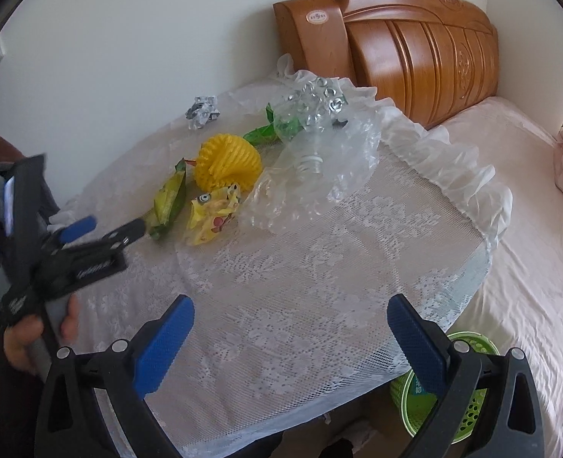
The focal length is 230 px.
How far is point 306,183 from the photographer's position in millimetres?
242

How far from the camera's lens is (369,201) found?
24.3cm

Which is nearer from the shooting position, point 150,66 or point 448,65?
point 150,66

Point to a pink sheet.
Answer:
(530,224)

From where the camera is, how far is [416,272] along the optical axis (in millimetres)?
191

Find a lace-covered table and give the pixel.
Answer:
(310, 292)

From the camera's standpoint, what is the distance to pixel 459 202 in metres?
0.21

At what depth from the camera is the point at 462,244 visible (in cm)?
19.1

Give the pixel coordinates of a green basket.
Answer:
[421,409]

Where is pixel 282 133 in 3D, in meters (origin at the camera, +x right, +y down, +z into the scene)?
(0.001, -0.121, 0.282)

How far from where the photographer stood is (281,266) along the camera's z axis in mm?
225

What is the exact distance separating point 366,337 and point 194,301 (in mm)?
168

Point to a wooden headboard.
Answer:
(405, 40)

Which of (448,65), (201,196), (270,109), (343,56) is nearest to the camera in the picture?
(201,196)

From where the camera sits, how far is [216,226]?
0.24 meters

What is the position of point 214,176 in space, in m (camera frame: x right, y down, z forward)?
(-0.074, -0.057, 0.245)

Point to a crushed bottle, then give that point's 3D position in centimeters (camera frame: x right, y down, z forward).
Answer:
(321,159), at (4.1, -7.3, 23.6)

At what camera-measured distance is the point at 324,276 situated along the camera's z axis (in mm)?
211

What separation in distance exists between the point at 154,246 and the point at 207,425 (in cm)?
22.0

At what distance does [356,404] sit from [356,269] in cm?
88.1

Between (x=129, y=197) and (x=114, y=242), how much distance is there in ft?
0.82

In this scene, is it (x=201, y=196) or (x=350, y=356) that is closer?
(x=350, y=356)
